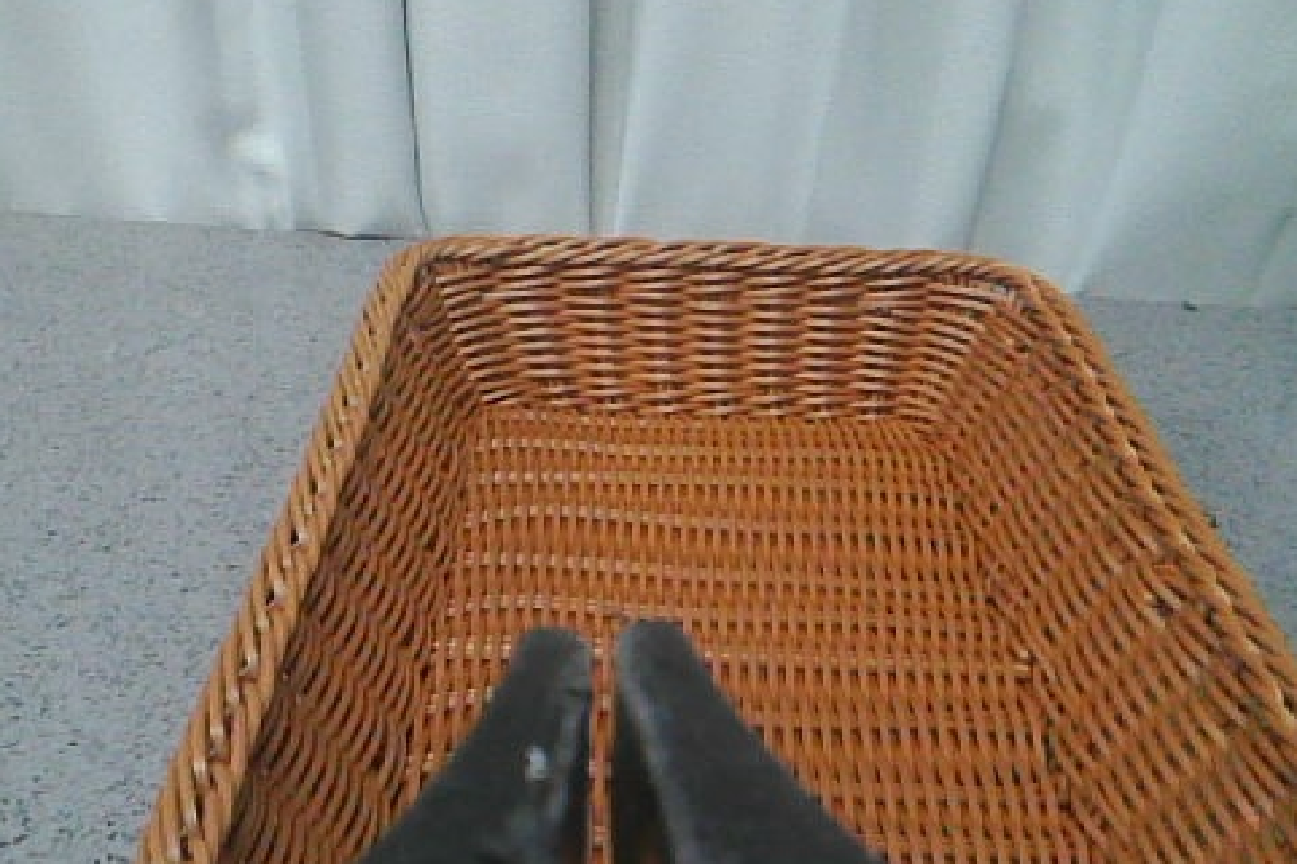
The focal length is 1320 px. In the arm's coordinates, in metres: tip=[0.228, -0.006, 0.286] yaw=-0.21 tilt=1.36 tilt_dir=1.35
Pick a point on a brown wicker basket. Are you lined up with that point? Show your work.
Brown wicker basket: pixel (875, 466)
Where the gripper would land if it went straight down: below the image
Error right in the image ≈ 0.116 m
Error up in the image ≈ 0.304 m
Image right, in the arm's axes = (cos(yaw), sin(yaw)) = (cos(-0.21), sin(-0.21)) = (0.978, -0.208)
Image up, in the arm's axes = (-sin(yaw), cos(yaw)) = (0.208, 0.978)
Move = error right · image right + error up · image up = 0.116 · (0.978, -0.208) + 0.304 · (0.208, 0.978) = (0.177, 0.273) m
Target = tip + move = (0.228, -0.006) + (0.177, 0.273) = (0.405, 0.267) m
Length of the move = √(0.177² + 0.273²) = 0.325 m
Lined up (within 0.02 m)? 0.325 ≥ 0.02, so no
